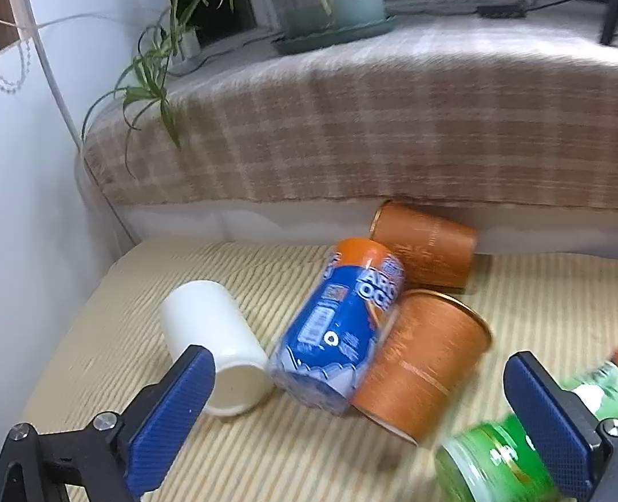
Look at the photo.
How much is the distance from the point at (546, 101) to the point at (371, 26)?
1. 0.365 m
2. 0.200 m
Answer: 2
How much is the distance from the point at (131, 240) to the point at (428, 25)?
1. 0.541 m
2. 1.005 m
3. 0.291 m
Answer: 1
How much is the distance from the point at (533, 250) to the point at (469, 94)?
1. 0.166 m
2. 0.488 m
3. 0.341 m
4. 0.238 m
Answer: 1
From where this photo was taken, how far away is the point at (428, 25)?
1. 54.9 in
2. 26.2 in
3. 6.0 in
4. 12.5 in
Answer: 4
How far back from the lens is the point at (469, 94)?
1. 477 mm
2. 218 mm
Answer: 2
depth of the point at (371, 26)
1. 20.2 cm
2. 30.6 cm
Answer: 2
